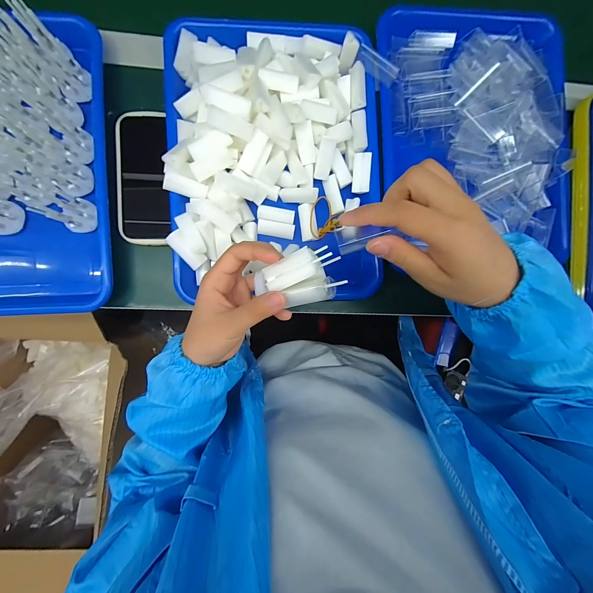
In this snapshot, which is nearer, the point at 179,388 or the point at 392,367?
the point at 179,388

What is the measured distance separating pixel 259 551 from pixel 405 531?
3.75 inches

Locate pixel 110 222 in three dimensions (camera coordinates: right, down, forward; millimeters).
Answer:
(-212, -84, 311)

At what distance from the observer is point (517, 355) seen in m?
0.24

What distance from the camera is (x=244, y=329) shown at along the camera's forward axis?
0.780 feet

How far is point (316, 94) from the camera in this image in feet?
1.05

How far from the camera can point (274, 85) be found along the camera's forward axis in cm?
31.0

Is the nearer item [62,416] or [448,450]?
[448,450]

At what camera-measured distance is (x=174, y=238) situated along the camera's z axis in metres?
0.30

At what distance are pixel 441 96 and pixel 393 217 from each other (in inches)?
11.10

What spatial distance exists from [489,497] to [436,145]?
0.39 meters

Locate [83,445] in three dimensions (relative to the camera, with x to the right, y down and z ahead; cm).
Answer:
(-55.7, 38.8, 71.3)

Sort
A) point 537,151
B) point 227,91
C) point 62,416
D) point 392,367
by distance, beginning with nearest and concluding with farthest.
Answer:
point 227,91 → point 537,151 → point 392,367 → point 62,416

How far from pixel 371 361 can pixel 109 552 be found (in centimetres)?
38.7

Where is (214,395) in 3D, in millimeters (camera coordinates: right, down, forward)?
(-78, 94, 260)

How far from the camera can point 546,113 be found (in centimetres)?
33.6

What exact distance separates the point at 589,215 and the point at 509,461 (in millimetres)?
331

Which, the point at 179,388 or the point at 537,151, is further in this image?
the point at 537,151

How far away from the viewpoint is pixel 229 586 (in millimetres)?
167

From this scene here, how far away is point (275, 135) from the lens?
0.31m

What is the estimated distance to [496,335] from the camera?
0.23 meters

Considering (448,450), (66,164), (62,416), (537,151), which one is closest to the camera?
(448,450)

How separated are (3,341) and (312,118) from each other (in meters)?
0.82
